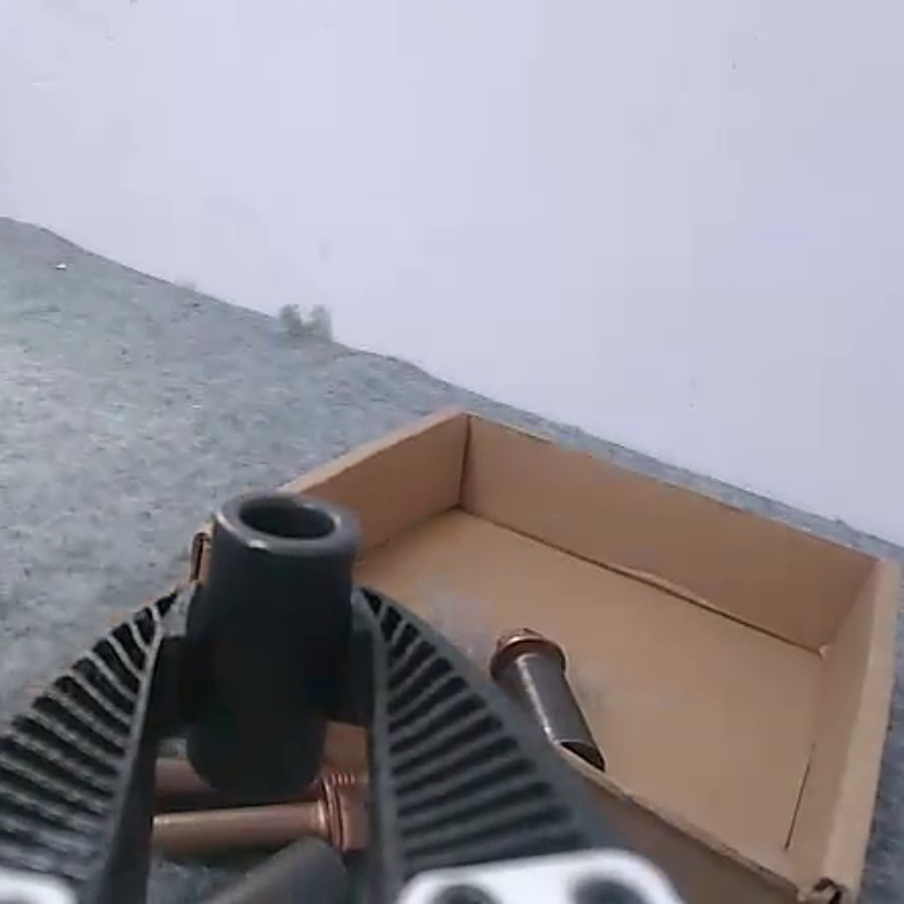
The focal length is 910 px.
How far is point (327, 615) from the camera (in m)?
0.111
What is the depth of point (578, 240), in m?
0.441
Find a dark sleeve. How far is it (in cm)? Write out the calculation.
Position in the image: (270, 566)
Opposite edges: (240, 795), (290, 495)
Apparent span = √((290 − 240)² + (795 − 495)²) = 304 px
True span ≈ 3.8 cm
Distance = focal length × true span ÷ apparent span = 910 × 3.8 ÷ 304 = 11.4 cm
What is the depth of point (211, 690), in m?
0.114
